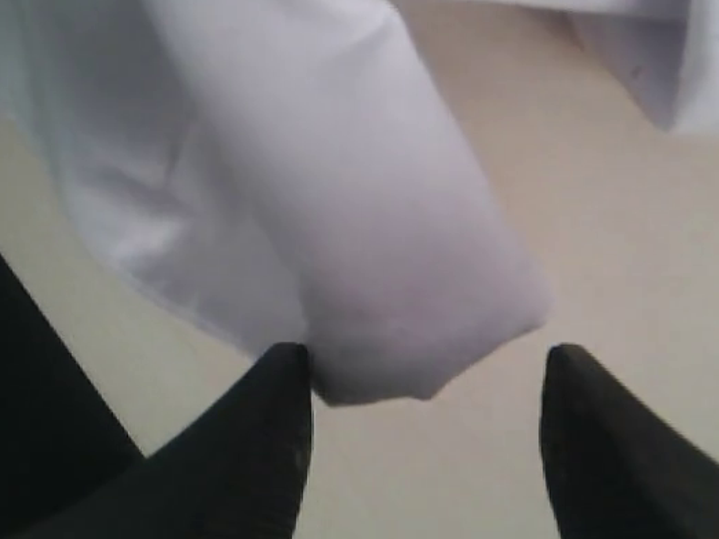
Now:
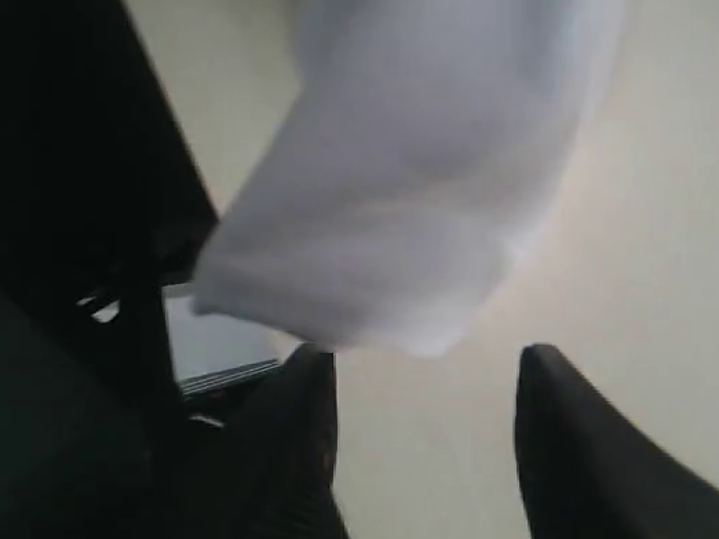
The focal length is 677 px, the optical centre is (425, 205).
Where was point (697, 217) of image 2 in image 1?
[681, 307]
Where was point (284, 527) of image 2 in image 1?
on the gripper
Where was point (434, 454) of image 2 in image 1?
out of view
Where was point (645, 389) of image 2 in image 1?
hidden
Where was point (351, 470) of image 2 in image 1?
out of view
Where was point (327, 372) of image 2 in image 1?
on the gripper
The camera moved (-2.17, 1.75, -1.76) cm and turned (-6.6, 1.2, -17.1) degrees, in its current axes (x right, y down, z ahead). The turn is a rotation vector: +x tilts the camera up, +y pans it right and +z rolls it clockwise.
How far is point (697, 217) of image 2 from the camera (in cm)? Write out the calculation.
In image 1: (681, 307)
Lens distortion: small
With the camera's turn undone = (681, 307) rotated by (6.6, -1.2, 17.1) degrees = (632, 296)
Parallax in y = 296 - 217 = 79 px
Pixels from centre = 296 - 205 = 91 px
Depth = (focal length * move down - pixels from centre * move ahead) / parallax = (677 * 1.75 - 91 * (-1.76)) / 79 = (1184.75 - (-160.16)) / 79 = 1344.91 / 79 = 17.0 cm
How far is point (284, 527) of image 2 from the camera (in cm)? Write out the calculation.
In image 1: it moves with the camera, so can't triangulate
Estimated depth ≈ 8.2 cm
